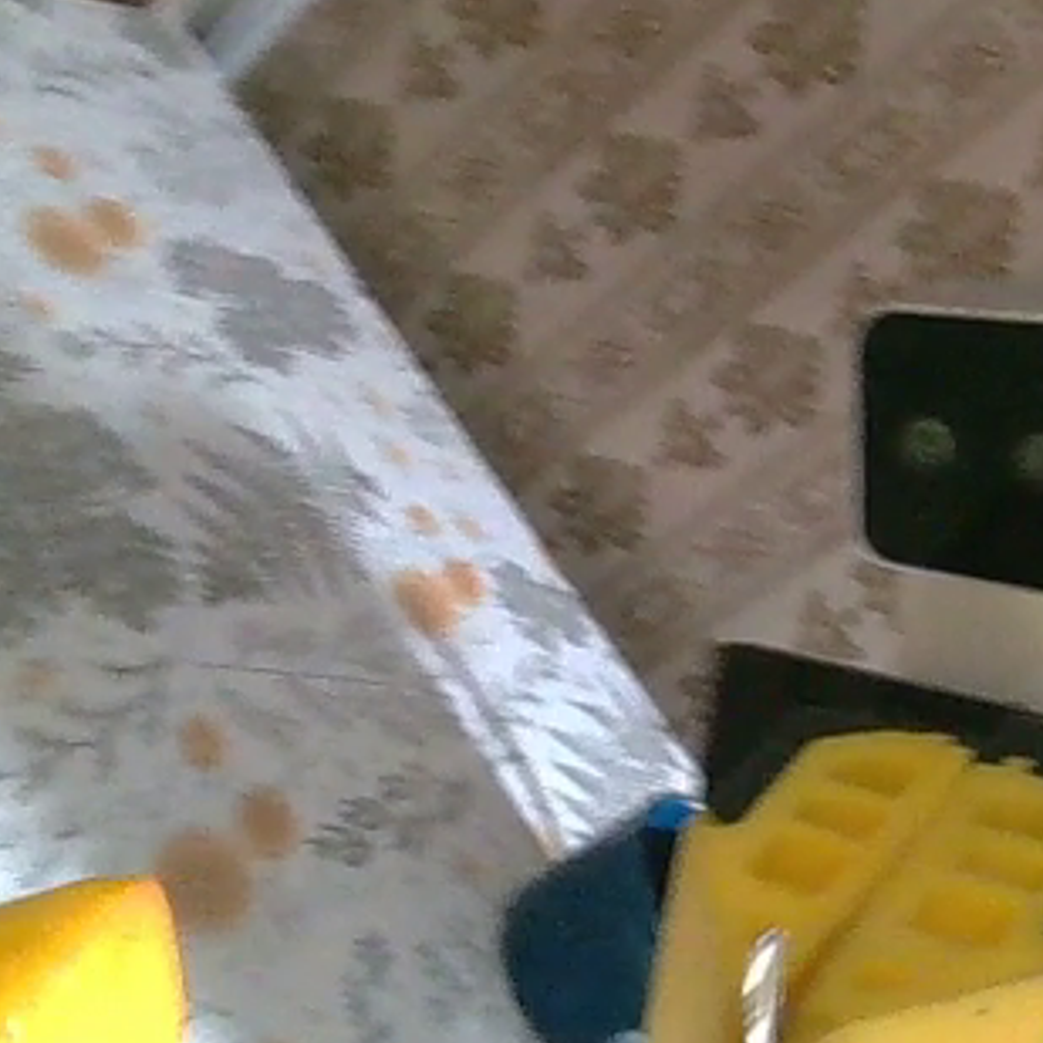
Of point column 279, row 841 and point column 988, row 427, point column 279, row 841 is lower.
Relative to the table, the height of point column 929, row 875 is 31.1 cm.
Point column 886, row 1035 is 30.9 cm above the table.
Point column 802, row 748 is 29.7 cm above the table.
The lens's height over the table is 37.1 cm.
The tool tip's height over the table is 31.7 cm.
